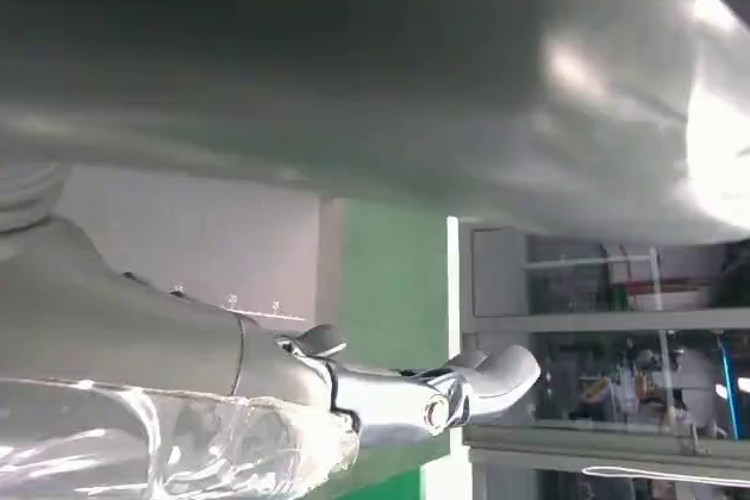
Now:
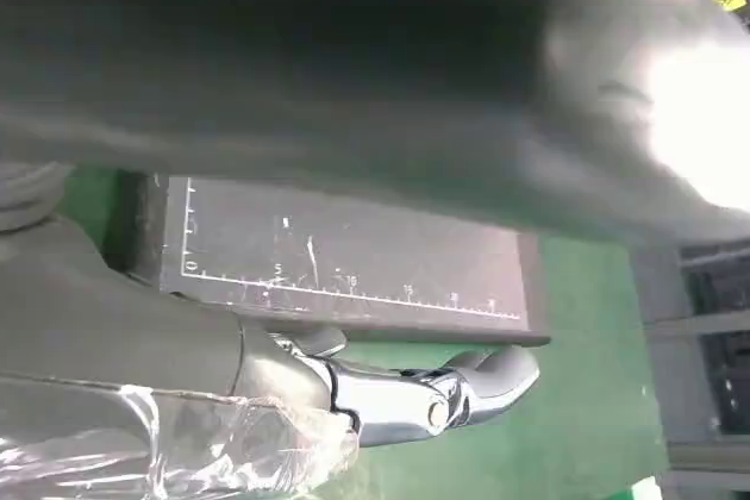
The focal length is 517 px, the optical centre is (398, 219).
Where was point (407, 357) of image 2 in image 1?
hidden
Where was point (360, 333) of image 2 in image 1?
hidden
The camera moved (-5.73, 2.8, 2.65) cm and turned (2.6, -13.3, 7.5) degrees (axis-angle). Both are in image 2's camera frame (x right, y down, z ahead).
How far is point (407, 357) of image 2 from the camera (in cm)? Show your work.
Same point in image 1: hidden, so can't triangulate
Depth by eye ≈ 33.6 cm
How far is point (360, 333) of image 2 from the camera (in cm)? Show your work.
Same point in image 1: hidden, so can't triangulate
Depth by eye ≈ 29.1 cm
